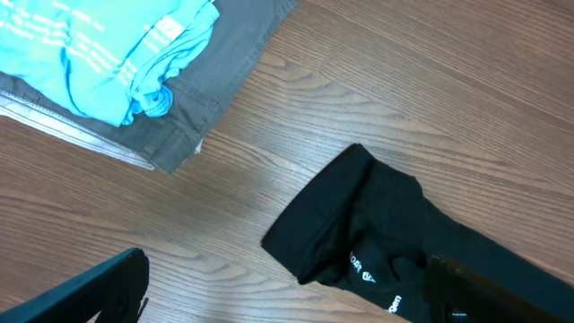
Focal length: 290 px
Estimate the straight-line distance from the gripper tips to the grey garment @ (162, 138). Reply in plain English.
I'd put it at 251 mm.

Estimate the straight-line distance from the gripper tips to the black garment @ (361, 218). Reply in plain English.
I'd put it at 329 mm.

Estimate the straight-line distance from the gripper tips to the light blue garment @ (96, 52). Reply in plain English.
I'd put it at 294 mm.

